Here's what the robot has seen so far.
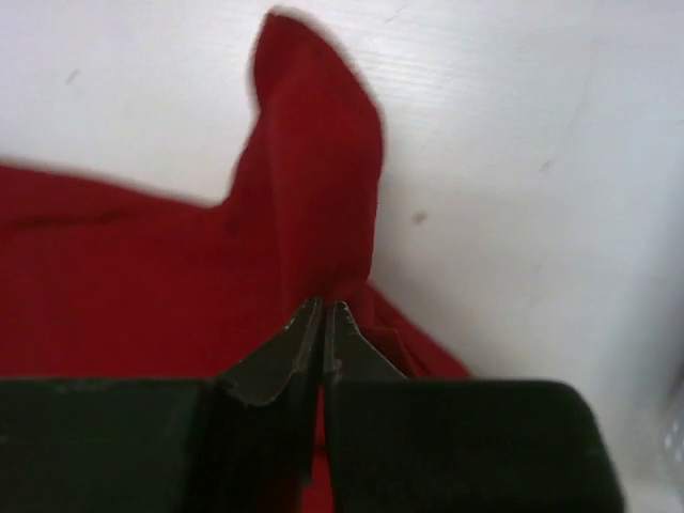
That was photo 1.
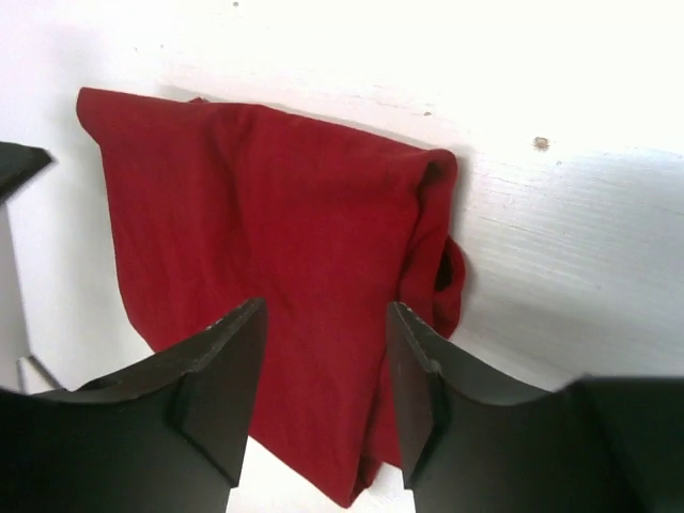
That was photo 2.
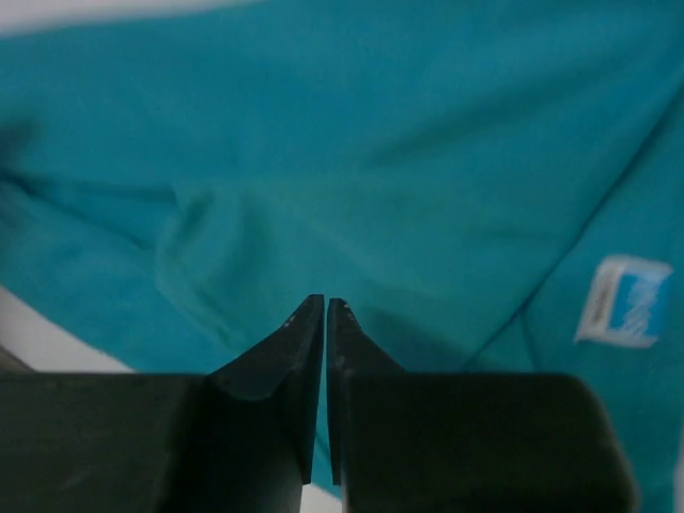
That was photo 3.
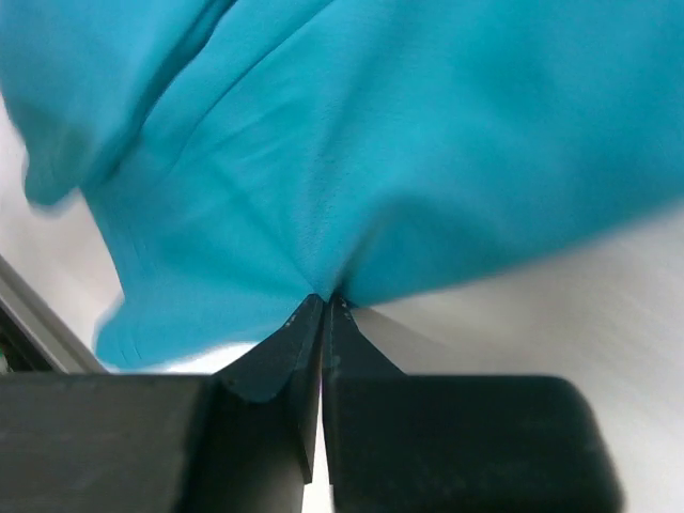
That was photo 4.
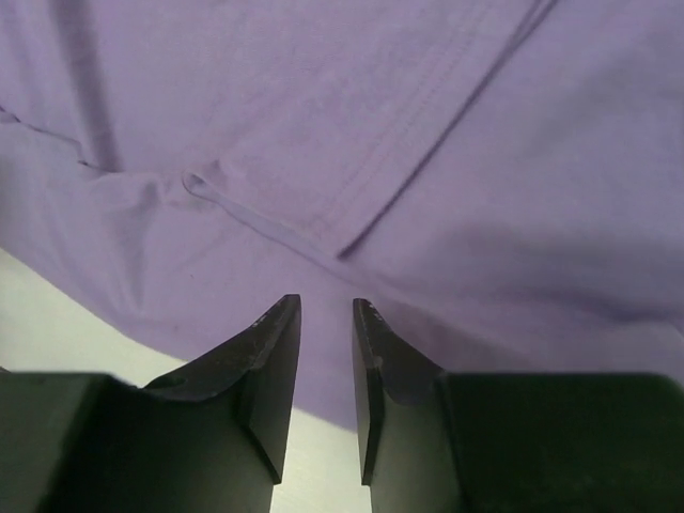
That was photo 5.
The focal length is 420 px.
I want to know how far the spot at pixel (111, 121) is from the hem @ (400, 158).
19 centimeters.
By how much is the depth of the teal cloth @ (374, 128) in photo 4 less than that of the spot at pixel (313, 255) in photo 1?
6 centimeters.
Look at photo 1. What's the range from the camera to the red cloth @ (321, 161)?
20 centimeters.
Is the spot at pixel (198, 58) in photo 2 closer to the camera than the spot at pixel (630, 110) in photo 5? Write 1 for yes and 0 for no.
0
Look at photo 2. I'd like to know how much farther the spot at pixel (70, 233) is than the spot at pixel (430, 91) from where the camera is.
30 centimeters.
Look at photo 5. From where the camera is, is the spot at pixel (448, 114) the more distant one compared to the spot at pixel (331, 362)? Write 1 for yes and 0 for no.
0
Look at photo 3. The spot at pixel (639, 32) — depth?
13 centimeters.
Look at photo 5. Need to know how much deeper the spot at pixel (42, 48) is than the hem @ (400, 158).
10 centimeters.
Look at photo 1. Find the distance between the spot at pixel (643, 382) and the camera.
26 centimeters.
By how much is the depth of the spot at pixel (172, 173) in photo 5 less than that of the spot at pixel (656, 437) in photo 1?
4 centimeters.
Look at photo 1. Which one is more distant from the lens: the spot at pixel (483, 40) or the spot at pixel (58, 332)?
The spot at pixel (58, 332).
